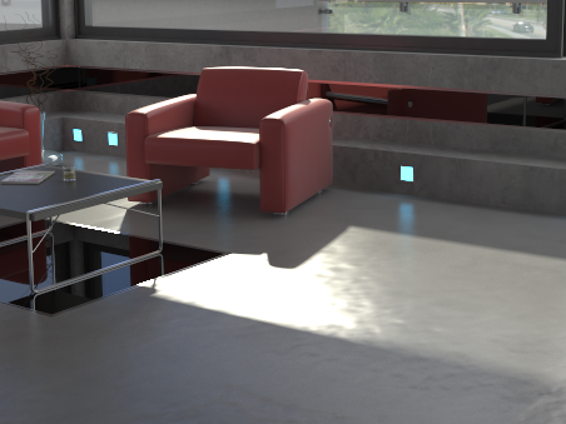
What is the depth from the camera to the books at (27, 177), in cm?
657.6
